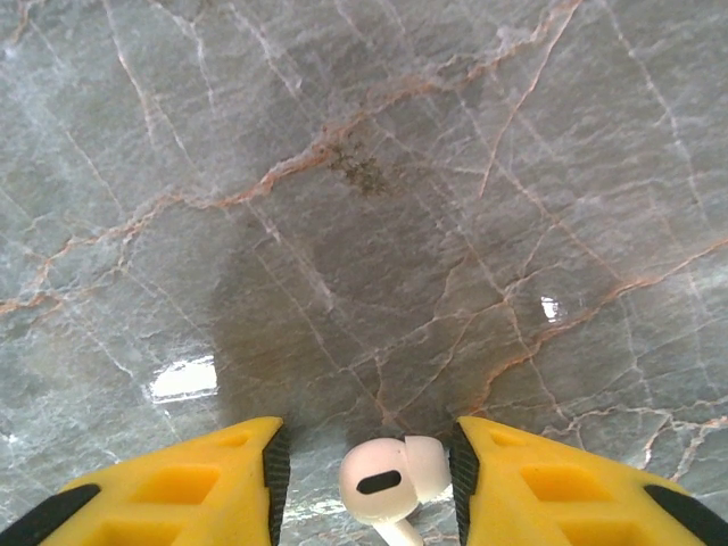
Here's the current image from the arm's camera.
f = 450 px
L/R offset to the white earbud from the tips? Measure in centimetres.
right 0.4
